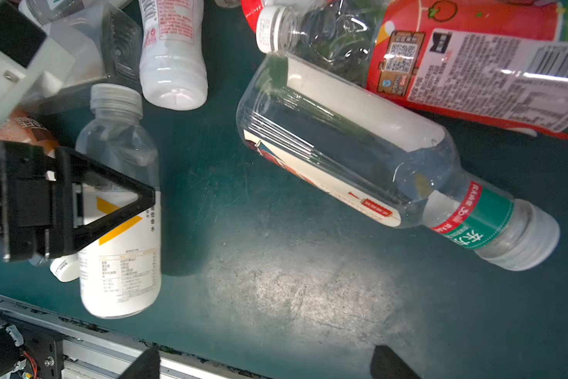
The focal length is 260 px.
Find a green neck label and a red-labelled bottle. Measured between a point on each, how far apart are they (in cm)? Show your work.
Green neck label: at (481, 218), depth ≈ 15.2 cm
Red-labelled bottle: at (469, 64), depth ≈ 13.7 cm
Offset in the image plane ≈ 7.9 cm
Depth offset = 15.2 − 13.7 = 1.5 cm
Total distance = √(offset in the image plane² + depth offset²) = √(7.9² + 1.5²) = 8.0 cm
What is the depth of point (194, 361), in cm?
29.6
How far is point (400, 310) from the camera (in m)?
0.214
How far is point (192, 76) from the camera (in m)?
0.215
